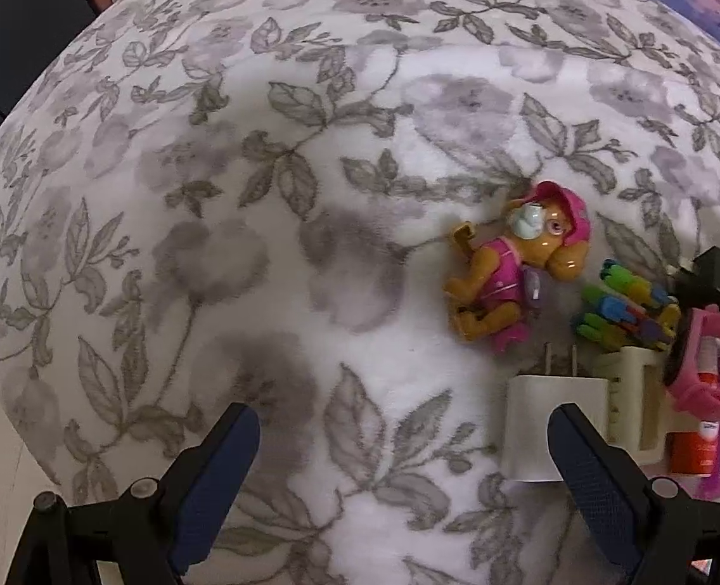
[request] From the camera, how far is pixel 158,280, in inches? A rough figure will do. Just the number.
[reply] 7
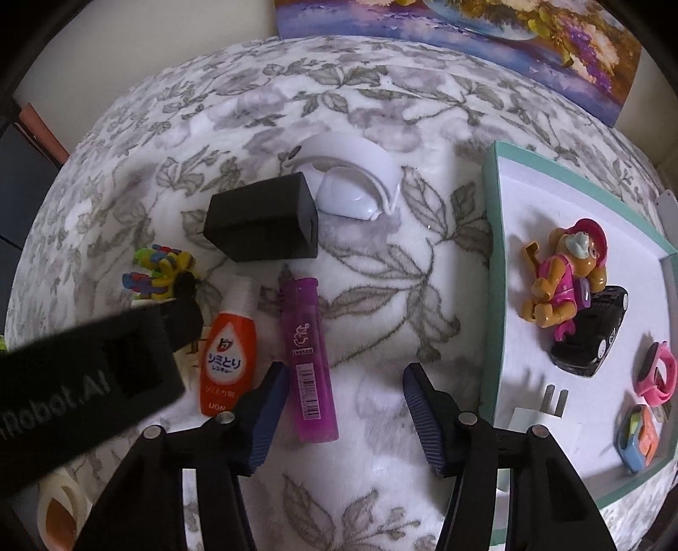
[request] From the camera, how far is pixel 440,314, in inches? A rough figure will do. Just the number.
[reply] 5
